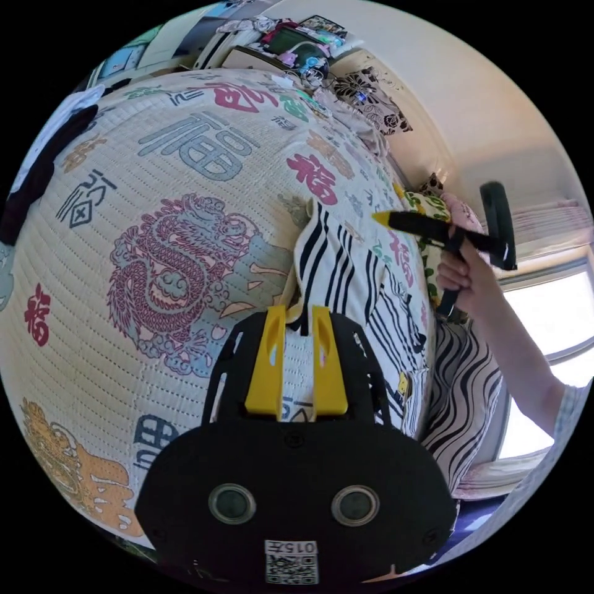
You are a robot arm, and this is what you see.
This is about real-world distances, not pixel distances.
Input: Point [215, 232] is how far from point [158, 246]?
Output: 6 centimeters.
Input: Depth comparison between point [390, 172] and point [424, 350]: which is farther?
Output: Point [390, 172].
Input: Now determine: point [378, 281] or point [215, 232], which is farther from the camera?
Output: Point [378, 281].
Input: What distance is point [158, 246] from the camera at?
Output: 11 centimeters.
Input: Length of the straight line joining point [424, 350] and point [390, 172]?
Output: 107 centimeters.
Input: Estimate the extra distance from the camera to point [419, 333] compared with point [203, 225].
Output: 37 centimeters.
